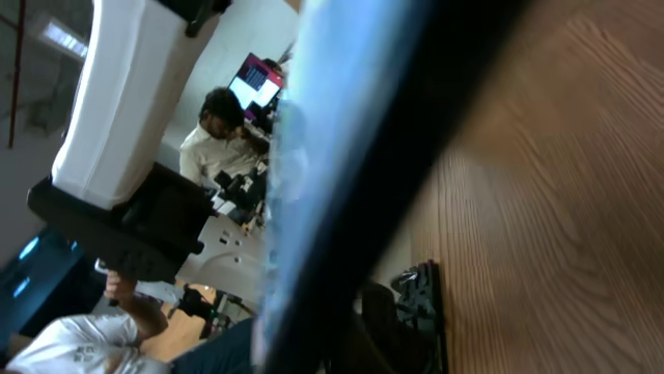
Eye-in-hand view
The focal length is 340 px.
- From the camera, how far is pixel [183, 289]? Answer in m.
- 1.31 meters
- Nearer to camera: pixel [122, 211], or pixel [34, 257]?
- pixel [122, 211]
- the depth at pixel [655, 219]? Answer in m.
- 0.35 meters
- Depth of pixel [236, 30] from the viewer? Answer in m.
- 3.14 meters
